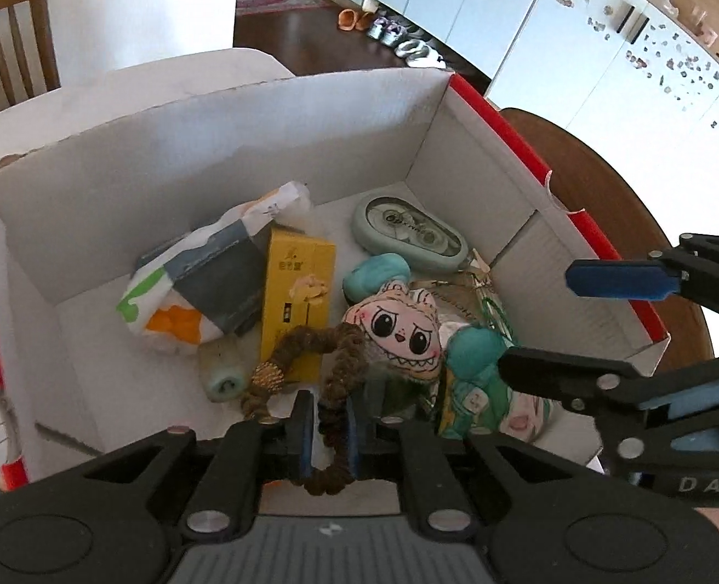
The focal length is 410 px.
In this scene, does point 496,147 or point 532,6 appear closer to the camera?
point 496,147

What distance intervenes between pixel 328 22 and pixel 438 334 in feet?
7.78

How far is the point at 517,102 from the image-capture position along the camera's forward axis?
1.62m

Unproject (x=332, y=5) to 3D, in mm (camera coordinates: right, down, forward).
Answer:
(-127, -1746, 2123)

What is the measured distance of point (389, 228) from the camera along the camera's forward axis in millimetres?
284

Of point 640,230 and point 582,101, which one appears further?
point 582,101

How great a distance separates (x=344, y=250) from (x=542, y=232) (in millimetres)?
128

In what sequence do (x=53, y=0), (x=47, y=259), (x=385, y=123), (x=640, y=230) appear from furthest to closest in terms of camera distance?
(x=53, y=0), (x=640, y=230), (x=385, y=123), (x=47, y=259)

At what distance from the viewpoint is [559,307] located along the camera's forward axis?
24.4 cm

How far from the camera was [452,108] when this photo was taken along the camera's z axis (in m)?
0.27

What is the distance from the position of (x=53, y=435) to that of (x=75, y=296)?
0.395 ft

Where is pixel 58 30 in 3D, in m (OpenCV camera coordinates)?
(-0.703, -0.652, 0.668)

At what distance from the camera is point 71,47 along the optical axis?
733 mm

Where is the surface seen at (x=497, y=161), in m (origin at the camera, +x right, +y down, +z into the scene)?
(0.090, -0.084, 0.253)

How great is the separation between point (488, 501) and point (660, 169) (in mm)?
1686

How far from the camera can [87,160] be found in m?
0.16

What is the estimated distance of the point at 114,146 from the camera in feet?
0.54

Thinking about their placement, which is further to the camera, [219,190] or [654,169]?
[654,169]

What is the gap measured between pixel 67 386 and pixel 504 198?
0.911ft

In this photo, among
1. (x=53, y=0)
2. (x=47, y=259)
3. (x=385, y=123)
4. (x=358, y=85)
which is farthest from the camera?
(x=53, y=0)

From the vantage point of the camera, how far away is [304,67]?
5.681ft

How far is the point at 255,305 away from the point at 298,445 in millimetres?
130

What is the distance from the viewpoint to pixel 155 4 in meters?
0.80
